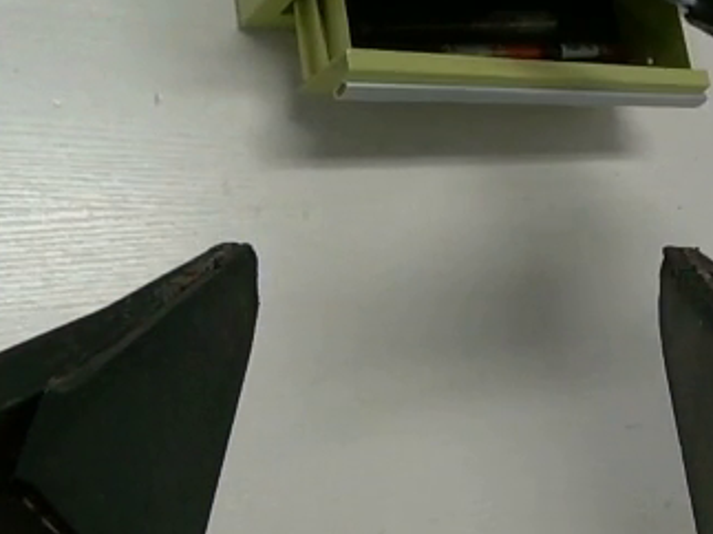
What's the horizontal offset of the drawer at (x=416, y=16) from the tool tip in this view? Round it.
3 cm left.
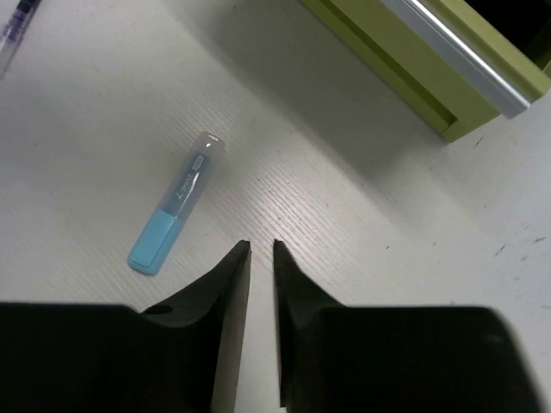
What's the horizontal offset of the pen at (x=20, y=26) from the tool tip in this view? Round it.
20 cm left.
